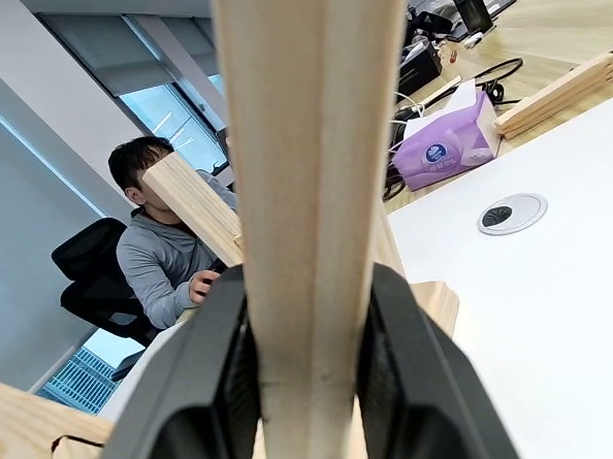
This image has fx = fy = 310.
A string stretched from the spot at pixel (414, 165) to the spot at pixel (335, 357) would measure 18 inches.
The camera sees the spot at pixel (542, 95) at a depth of 16 inches.
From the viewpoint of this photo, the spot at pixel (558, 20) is 27 inches away.
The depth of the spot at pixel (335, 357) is 3 inches.
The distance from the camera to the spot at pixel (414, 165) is 18 inches.
